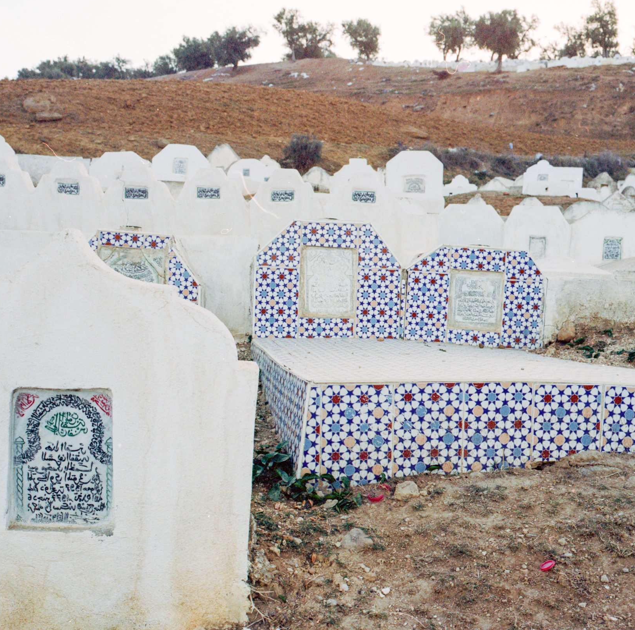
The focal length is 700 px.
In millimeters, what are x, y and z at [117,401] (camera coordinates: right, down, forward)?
(-776, 337, 2672)

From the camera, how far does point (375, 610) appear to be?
2.91 metres

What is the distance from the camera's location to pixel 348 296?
7.98 m

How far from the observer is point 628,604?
2880mm

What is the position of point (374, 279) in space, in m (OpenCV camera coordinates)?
(0.64, -0.39, 7.99)

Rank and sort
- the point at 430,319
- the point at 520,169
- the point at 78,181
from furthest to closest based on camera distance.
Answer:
the point at 520,169 > the point at 78,181 > the point at 430,319

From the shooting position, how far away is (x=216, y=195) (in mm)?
12433

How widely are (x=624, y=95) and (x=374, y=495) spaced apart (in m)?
44.1

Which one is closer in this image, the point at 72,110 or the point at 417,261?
the point at 417,261

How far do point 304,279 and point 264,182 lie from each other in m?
7.44

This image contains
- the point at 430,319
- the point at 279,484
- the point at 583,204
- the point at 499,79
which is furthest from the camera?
the point at 499,79

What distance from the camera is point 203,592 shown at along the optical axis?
276cm

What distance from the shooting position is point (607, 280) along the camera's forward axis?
809 centimetres

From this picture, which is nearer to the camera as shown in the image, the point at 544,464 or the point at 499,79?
the point at 544,464

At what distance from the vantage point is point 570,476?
4.29m

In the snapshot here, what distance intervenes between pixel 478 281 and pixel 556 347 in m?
1.11

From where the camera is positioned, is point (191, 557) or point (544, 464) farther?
point (544, 464)

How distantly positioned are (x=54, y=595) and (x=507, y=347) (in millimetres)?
6058

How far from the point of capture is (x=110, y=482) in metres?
2.74

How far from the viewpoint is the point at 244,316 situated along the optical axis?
29.8 feet

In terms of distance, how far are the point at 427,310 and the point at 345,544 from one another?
4726mm

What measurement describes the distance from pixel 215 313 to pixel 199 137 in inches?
908

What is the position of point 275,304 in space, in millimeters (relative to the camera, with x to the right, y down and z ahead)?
(-482, -111, 7953)
